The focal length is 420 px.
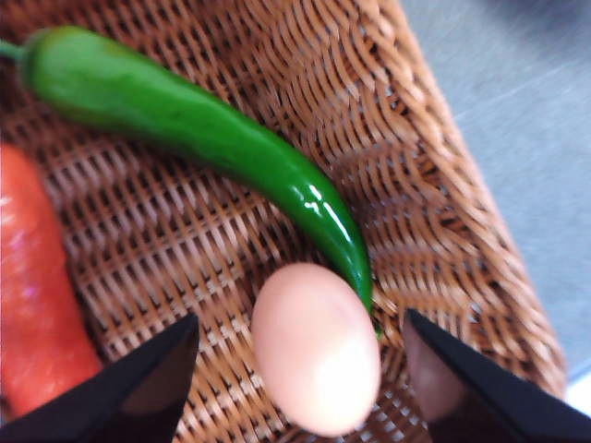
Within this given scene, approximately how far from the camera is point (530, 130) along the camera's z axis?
21.2 centimetres

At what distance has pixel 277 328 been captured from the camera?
14.5cm

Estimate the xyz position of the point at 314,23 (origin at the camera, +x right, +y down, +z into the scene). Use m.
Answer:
(0.002, -0.070, 0.149)

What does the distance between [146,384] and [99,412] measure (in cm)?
1.4

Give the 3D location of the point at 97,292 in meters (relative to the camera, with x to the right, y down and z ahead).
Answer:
(-0.081, 0.027, 0.162)

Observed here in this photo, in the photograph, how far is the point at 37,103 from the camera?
0.517ft

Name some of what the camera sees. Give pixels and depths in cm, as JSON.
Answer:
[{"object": "orange-red fruit", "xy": [37, 294], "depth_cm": 13.4}, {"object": "small smooth pinkish-brown egg", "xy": [317, 347], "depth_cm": 14.0}, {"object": "long glossy green chilli pepper", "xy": [203, 137], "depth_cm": 14.2}]

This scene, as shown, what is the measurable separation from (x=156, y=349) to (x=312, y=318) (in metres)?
0.06

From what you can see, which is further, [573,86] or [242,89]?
[573,86]

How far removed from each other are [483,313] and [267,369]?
0.08m

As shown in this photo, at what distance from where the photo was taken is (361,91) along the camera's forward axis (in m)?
0.15

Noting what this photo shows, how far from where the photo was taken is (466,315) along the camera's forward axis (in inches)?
6.04

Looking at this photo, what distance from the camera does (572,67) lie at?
218 millimetres

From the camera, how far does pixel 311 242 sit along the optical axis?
178mm

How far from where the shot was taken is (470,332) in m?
0.16

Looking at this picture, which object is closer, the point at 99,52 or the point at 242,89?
the point at 99,52

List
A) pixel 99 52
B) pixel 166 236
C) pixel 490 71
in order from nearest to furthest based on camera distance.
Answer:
pixel 99 52
pixel 166 236
pixel 490 71

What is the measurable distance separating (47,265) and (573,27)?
264mm
